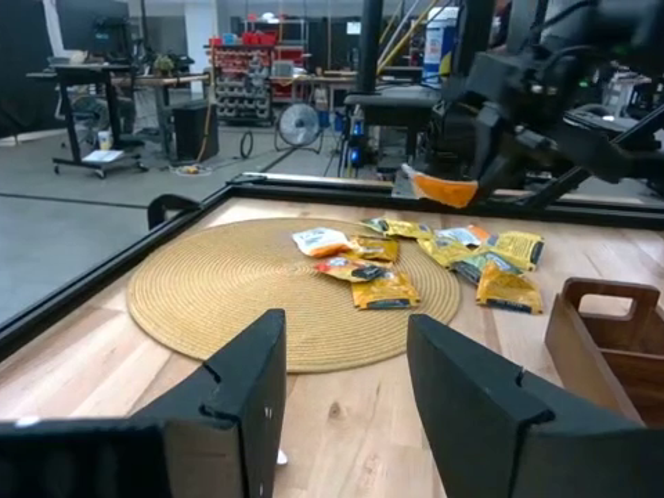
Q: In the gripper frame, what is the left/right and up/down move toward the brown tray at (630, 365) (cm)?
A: 21.3cm right, 12.6cm down
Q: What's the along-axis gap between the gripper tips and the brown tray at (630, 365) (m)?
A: 0.172m
